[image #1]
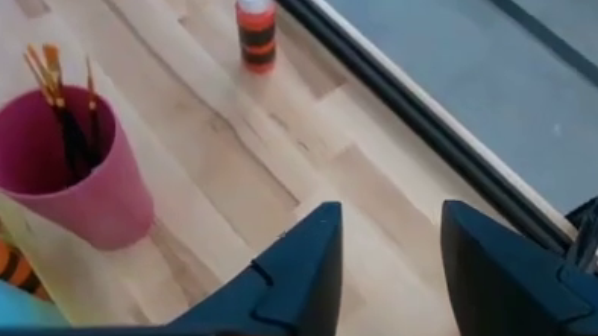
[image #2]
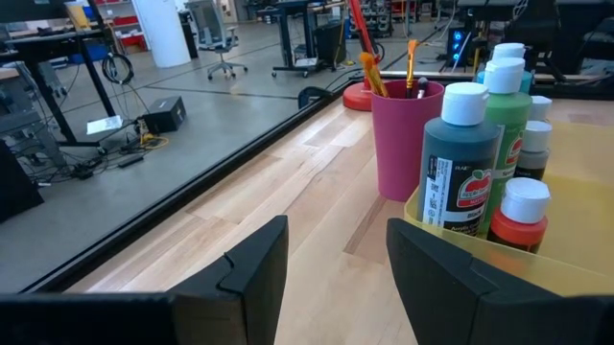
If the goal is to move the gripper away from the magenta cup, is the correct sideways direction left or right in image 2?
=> left
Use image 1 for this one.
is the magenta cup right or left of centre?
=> left
